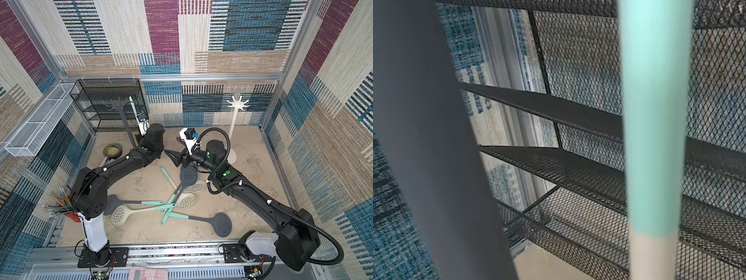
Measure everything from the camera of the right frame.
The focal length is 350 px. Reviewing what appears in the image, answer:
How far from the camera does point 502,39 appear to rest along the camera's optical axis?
20.95 inches

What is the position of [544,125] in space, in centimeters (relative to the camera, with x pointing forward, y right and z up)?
(57.3, -1.6, 1.8)

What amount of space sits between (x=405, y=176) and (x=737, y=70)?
0.30m

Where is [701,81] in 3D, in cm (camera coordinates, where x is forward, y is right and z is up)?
(34.1, 14.2, 5.5)

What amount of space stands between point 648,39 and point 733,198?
35.8 cm

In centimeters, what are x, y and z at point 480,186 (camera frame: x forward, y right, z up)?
(9.7, -1.8, -1.2)

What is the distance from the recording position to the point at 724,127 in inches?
13.22

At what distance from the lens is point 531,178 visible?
2.001 ft

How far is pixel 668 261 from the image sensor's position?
5.1 cm

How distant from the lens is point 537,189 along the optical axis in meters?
0.61

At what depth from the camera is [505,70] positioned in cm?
54.8

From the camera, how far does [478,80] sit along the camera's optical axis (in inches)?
21.80

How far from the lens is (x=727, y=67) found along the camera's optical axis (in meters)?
0.32

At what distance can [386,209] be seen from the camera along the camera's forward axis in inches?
19.60
